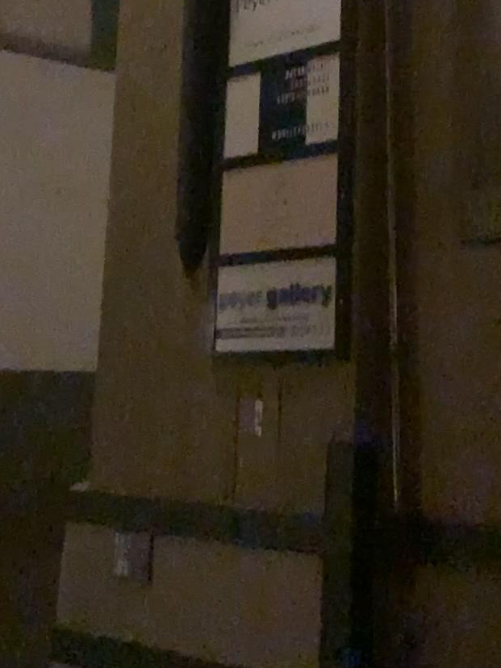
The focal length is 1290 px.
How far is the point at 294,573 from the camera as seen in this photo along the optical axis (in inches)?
118

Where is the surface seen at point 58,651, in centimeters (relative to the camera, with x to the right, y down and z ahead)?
(-51, 83, 354)

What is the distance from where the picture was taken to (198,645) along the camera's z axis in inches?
124

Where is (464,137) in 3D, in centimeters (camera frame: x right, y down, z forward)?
(48, -44, 289)

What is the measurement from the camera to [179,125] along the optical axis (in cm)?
343

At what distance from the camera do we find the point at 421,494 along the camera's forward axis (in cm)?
291

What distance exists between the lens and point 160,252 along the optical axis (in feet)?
11.1

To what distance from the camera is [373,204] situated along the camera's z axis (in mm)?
2924

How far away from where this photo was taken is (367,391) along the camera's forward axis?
2902 mm

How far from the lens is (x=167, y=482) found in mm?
3319

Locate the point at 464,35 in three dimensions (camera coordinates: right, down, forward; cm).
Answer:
(49, -68, 291)

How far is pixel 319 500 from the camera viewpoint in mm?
2950
